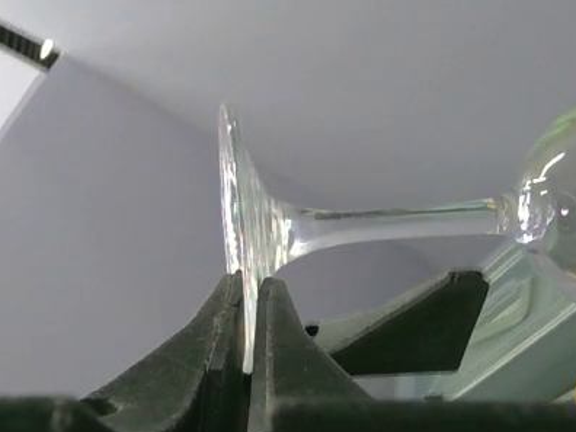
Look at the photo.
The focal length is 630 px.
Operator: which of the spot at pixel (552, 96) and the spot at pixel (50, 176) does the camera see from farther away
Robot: the spot at pixel (50, 176)
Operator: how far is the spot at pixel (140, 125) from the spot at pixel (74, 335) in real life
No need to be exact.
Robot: 36 cm
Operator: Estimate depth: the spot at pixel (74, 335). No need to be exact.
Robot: 93 cm
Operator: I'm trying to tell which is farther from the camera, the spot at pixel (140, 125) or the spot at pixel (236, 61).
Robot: the spot at pixel (140, 125)
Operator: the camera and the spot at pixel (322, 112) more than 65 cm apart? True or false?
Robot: true
